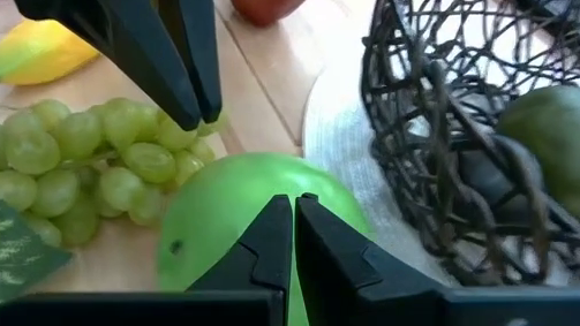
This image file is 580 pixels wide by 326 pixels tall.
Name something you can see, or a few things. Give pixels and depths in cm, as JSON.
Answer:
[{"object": "apple", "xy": [243, 206], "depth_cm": 12.3}]

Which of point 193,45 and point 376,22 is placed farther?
point 376,22

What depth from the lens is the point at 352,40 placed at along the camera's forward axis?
32.3cm

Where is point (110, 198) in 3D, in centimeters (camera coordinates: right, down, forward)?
(-7.9, 1.6, 15.9)

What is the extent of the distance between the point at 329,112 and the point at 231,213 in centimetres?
15.7

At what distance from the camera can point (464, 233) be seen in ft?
0.436

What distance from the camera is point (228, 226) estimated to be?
12.0 centimetres

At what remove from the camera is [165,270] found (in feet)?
0.414

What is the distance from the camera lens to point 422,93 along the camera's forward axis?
5.14 inches

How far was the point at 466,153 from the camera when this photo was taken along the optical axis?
0.597 ft

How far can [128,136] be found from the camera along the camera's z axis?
0.162 meters

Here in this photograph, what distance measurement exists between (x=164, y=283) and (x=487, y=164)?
15.0 centimetres

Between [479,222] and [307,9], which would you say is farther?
[307,9]

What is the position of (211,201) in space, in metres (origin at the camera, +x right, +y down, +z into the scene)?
(-0.027, 0.013, 0.126)

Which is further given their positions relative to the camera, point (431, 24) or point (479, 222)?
point (431, 24)

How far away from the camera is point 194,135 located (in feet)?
0.586

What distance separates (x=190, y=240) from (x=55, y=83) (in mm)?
164
